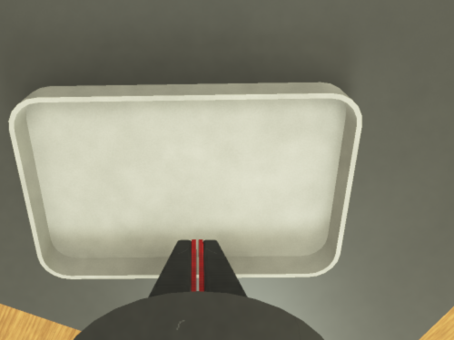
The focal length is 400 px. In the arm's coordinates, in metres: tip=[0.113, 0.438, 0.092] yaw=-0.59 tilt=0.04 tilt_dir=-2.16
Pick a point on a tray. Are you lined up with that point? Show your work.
Tray: at (186, 175)
Going straight down, the gripper lands at: (196, 166)
Gap right in the picture ≈ -0.006 m
Gap up in the picture ≈ -0.007 m
Picture right, in the arm's axes = (cos(yaw), sin(yaw)) = (cos(-0.59), sin(-0.59)) = (0.831, -0.556)
Picture up, in the arm's axes = (-sin(yaw), cos(yaw)) = (0.556, 0.831)
Move = gap right × picture right + gap up × picture up = -0.006 × (0.831, -0.556) + (-0.007) × (0.556, 0.831) = (-0.009, -0.002) m
Target = tip + move = (0.113, 0.438) + (-0.009, -0.002) = (0.104, 0.436) m
Length of the move = √((-0.009)² + (-0.002)²) = 0.009 m
Lined up (within 0.02 m)? 0.009 < 0.02, so yes
